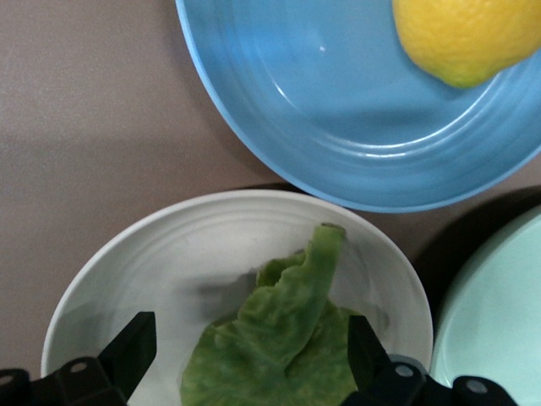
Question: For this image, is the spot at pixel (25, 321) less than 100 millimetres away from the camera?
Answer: No

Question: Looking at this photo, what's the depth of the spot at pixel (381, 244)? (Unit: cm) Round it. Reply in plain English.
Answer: Along the camera's viewing axis, the spot at pixel (381, 244) is 16 centimetres out.

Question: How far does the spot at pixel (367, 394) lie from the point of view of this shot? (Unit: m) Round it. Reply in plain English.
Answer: The spot at pixel (367, 394) is at a depth of 0.09 metres.

